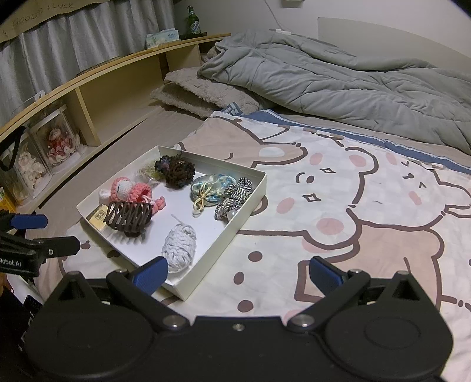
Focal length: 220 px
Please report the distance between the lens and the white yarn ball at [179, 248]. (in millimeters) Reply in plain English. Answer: Looking through the camera, the white yarn ball at [179, 248] is about 308mm away.
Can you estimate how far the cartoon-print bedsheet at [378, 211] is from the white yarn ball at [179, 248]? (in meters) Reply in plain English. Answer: The white yarn ball at [179, 248] and the cartoon-print bedsheet at [378, 211] sit about 0.360m from each other.
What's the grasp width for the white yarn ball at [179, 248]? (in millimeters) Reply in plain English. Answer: The real width of the white yarn ball at [179, 248] is roughly 48mm.
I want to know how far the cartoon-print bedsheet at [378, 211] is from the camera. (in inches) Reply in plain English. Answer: From the viewpoint of this photo, the cartoon-print bedsheet at [378, 211] is 14.2in away.
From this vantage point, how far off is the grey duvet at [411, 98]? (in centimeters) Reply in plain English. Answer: The distance between the lens and the grey duvet at [411, 98] is 55.7cm.
